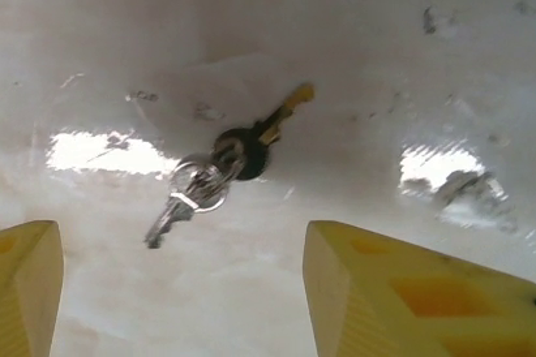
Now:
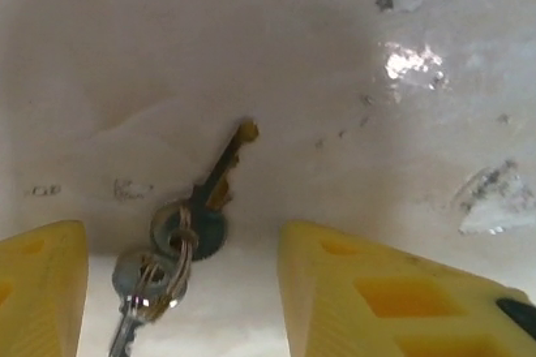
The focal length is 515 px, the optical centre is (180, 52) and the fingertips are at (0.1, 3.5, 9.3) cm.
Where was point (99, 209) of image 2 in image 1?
[180, 121]
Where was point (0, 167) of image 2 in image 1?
[120, 68]
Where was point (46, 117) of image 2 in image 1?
[167, 42]
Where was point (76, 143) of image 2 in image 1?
[181, 67]
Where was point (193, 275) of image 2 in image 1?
[231, 192]
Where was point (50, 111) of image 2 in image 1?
[171, 38]
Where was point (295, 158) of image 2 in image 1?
[333, 123]
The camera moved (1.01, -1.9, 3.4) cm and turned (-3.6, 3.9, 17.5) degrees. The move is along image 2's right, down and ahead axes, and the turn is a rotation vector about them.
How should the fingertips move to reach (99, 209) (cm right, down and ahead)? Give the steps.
Match in image 1: (180, 121)
Lens distortion: small
Corrected for the turn = (180, 121) rotated by (3.6, -3.9, -17.5) degrees = (161, 91)
Shift in y = 91 − 209 = -118 px
Pixels from centre = 91 − 52 = 39 px
Depth = (focal length × move down − pixels from centre × move ahead) ÷ shift = (515 × (-1.9) − 39 × 3.4) ÷ (-118) = (-978.5 − 132.6) ÷ (-118) = -1111.1 ÷ (-118) = 9.4 cm
Right of the camera = (x − centre x) × depth ÷ focal length = (99 − 180) × 9.4 ÷ 515 = -1.5 cm
Down from the camera = (y − centre y) × depth ÷ focal length = (209 − 52) × 9.4 ÷ 515 = 2.9 cm
From the fingertips = (right, down, depth) − fingertips = (-1.5, 2.9, 9.4) − (0.1, 3.5, 9.3) = (-1.6, -0.6, 0.1) cm
Would closing now pinch that exact spot? yes
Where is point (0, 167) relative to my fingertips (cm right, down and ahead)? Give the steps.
Match in image 1: (120, 68)
Lens distortion: small
Corrected for the turn = (120, 68) rotated by (3.6, -3.9, -17.5) degrees = (88, 59)
Shift in y = 59 − 167 = -108 px
Pixels from centre = 59 − 52 = 7 px
Depth = (focal length × move down − pixels from centre × move ahead) ÷ shift = (515 × (-1.9) − 7 × 3.4) ÷ (-108) = (-978.5 − 23.8) ÷ (-108) = -1002.3 ÷ (-108) = 9.3 cm
Right of the camera = (x − centre x) × depth ÷ focal length = (0 − 180) × 9.3 ÷ 515 = -3.3 cm
Down from the camera = (y − centre y) × depth ÷ focal length = (167 − 52) × 9.3 ÷ 515 = 2.1 cm
From the fingertips = (right, down, depth) − fingertips = (-3.3, 2.1, 9.3) − (0.1, 3.5, 9.3) = (-3.4, -1.4, 0.0) cm
Would closing now pinch that exact spot? maybe
